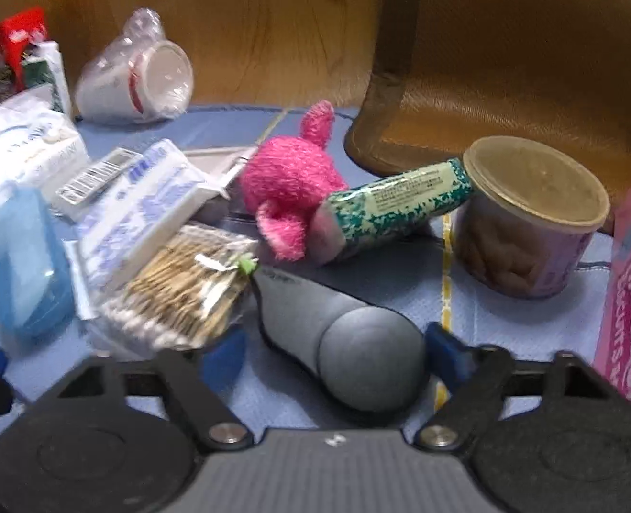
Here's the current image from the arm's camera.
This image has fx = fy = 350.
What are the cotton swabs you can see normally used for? Cleaning or applying ointment
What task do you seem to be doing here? I seem to be lining up to grasp the grey rounded object between my jaws.
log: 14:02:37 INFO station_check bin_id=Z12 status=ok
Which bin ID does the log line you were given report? The bin ID is Z12.
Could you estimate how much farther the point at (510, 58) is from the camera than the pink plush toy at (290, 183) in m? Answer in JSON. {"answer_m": 0.096}
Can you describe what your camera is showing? A gripper is over a blue cloth surface crowded with small items, including a grey rounded object, a pack of cotton swabs, a fuzzy pink toy, a green patterned tube and a lidded tub.
